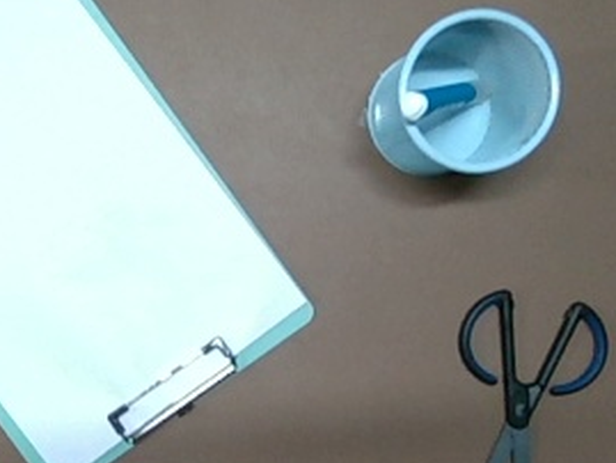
Prompt: Say the depth of the clipboard at (56, 216). [millimetres] Format: JSON
Response: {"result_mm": 587}

Prompt: How far is the clipboard at (56, 216) located from the blue marker at (443, 101), in millimetres? Format: JSON
Response: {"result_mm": 257}

Prompt: Estimate how far the spot at pixel (502, 209) lies from the spot at pixel (184, 12) in the physical scene. [millimetres] Format: JSON
Response: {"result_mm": 250}

Prompt: From this vantage point, how far off is the blue marker at (443, 101), in millimetres? Format: JSON
Response: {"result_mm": 545}

Prompt: How far from the camera would you say the spot at pixel (131, 420) is, in millimetres? Format: JSON
Response: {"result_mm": 584}

Prompt: How far apart are the spot at pixel (131, 420) and the spot at pixel (420, 436) in real space, point to point, in millimetres? Format: JSON
Response: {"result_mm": 196}

Prompt: Could you tell me how far apart the spot at pixel (104, 69) and the spot at pixel (161, 308) really are, in millimetres? Format: JSON
Response: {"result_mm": 165}

